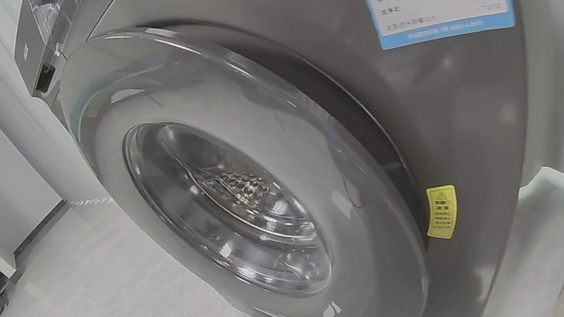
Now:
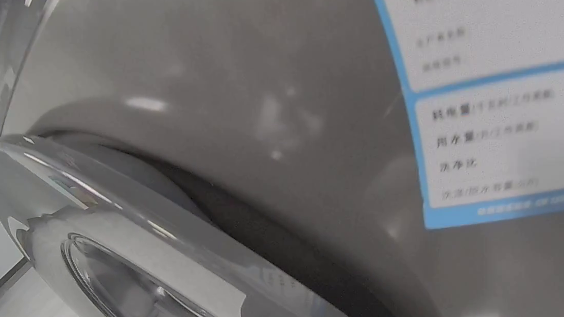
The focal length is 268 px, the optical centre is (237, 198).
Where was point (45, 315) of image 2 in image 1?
[82, 251]
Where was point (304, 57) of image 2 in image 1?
out of view
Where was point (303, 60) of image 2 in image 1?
out of view
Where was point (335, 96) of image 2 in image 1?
out of view
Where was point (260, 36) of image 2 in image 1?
out of view
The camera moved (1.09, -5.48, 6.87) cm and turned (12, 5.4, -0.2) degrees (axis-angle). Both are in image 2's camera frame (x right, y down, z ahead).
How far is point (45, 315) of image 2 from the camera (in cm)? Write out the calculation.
Same point in image 1: (82, 251)
Lens distortion: too large to triangulate
Depth by eye ~ 153.6 cm
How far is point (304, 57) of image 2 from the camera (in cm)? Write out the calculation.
Same point in image 1: out of view, so can't triangulate
Depth by eye ~ 5.1 cm
